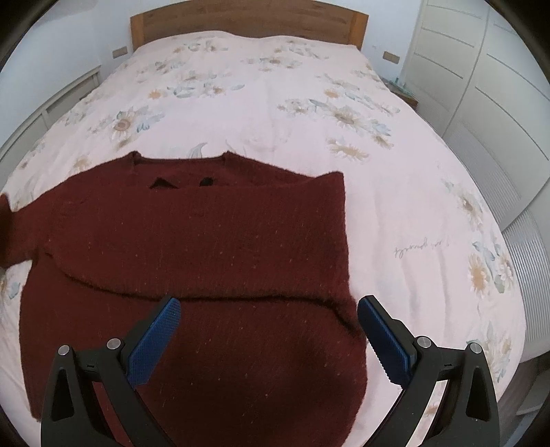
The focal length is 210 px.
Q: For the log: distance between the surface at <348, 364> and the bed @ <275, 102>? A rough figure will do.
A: 556 millimeters
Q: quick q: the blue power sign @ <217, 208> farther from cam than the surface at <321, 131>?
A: not in view
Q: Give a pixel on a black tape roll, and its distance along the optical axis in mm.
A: black tape roll not found
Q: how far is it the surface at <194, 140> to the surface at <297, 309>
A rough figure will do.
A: 339 millimeters
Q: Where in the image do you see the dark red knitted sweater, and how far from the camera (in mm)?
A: <206, 248>, 229 millimeters
